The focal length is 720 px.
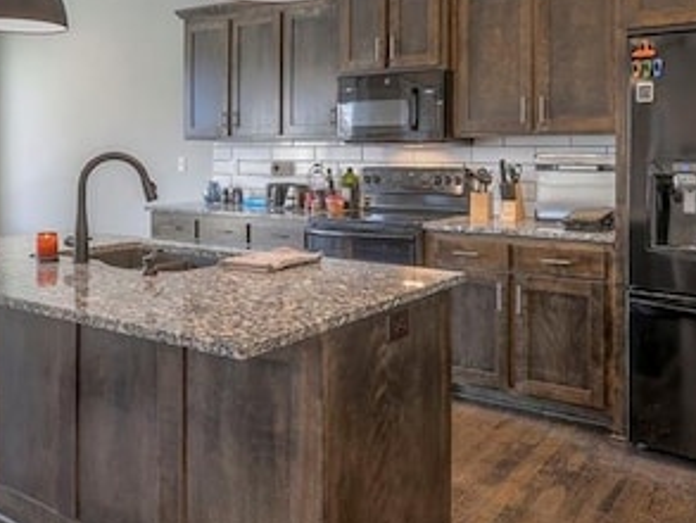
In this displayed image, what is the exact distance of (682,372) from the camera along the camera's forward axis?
303 centimetres

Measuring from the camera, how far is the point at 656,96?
2.93 m

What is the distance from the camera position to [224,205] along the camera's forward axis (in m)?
5.24

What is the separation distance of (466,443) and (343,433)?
162 cm

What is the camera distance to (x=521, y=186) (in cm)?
406

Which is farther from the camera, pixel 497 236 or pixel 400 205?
pixel 400 205

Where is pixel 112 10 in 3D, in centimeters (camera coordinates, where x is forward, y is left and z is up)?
(616, 204, 219)

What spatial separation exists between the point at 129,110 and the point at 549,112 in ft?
12.7

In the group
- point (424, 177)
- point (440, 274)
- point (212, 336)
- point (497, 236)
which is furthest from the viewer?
point (424, 177)

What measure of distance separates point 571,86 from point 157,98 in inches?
143

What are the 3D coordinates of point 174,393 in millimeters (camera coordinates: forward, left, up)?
(2100, 478, -356)

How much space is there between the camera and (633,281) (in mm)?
3105

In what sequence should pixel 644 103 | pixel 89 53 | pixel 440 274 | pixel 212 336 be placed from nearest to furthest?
pixel 212 336 → pixel 440 274 → pixel 644 103 → pixel 89 53

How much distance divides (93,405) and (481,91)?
2572 mm

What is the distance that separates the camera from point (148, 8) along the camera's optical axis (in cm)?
590

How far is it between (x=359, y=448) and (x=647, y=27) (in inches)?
85.7

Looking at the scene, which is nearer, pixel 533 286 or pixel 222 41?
pixel 533 286

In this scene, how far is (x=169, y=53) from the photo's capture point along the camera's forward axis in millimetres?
5793

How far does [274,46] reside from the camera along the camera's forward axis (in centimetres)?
475

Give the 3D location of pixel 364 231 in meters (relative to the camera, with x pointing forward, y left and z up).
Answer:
(3.96, -0.10, 0.17)

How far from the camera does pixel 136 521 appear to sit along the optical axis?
226 centimetres

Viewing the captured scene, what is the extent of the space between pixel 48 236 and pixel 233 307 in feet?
3.97

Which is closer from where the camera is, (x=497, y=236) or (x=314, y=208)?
(x=497, y=236)
